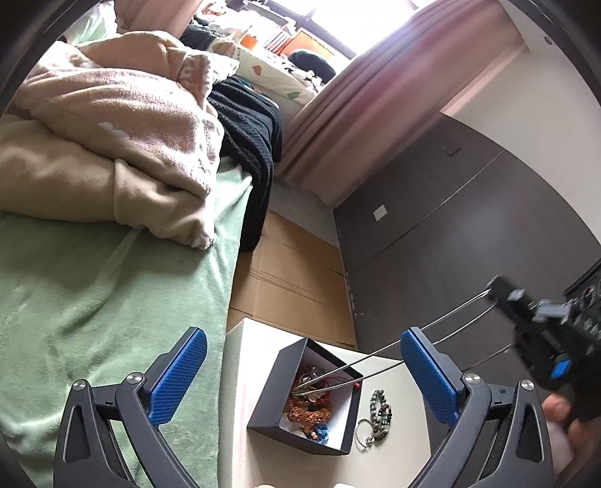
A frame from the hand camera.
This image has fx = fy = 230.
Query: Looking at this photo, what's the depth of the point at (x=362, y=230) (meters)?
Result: The point at (x=362, y=230) sits about 1.422 m away.
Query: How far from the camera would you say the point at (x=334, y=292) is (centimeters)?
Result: 121.5 cm or so.
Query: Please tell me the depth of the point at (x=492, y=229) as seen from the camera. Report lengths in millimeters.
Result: Roughly 706 mm.
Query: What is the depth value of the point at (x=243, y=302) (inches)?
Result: Depth: 32.8 in.
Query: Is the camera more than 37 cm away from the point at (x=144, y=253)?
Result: No
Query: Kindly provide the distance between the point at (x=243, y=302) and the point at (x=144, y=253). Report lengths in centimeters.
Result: Close to 62.5 cm.
